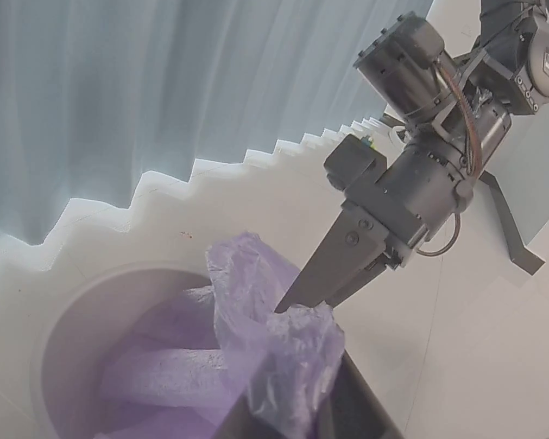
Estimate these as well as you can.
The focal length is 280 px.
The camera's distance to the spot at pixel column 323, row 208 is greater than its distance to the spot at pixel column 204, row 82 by 33.4 cm.
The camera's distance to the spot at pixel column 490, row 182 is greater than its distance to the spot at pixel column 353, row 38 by 73.6 cm.
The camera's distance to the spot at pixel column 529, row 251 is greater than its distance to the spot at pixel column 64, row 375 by 71.8 cm.
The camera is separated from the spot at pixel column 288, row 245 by 75.3 cm.
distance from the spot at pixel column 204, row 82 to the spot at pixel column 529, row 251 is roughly 140.4 cm
